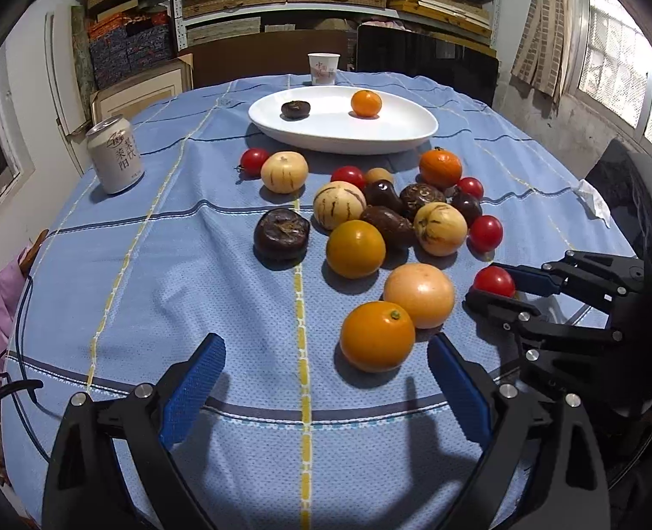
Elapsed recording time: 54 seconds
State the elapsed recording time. 54 seconds
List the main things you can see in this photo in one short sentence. A table with a blue cloth holds assorted fruits, a white plate, a can and a paper cup, with black robot grippers in front.
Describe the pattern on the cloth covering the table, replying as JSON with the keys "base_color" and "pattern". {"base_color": "blue", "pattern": "yellow and dark stripes"}
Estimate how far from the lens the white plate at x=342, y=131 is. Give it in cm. 31.5 centimetres
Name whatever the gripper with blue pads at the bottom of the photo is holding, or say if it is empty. Nothing, it's empty
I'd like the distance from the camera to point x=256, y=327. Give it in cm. 14.7 centimetres
